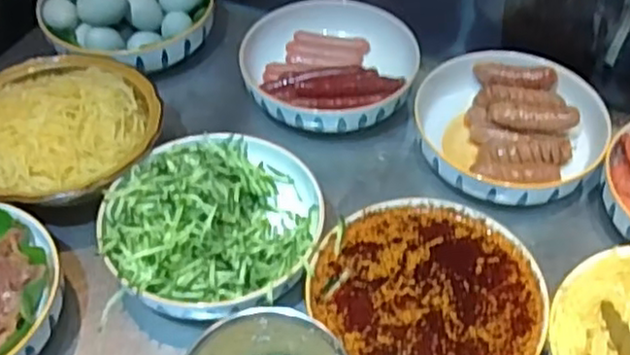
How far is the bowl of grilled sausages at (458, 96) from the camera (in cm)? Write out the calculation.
Opposite edges: (414, 127), (612, 127)
Physical size ≈ 24.0 cm
Size in pixels = 612 - 414 = 198 px
Focal length ≈ 700 px
Distance = focal length × physical size / size in pixels = 700 × 24.0 / 198 = 84.8 cm
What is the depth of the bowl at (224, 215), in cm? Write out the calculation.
Opposite edges: (96, 224), (325, 224)
Physical size ≈ 23.7 cm
Size in pixels = 325 - 96 = 229 px
Distance = focal length × physical size / size in pixels = 700 × 23.7 / 229 = 72.4 cm
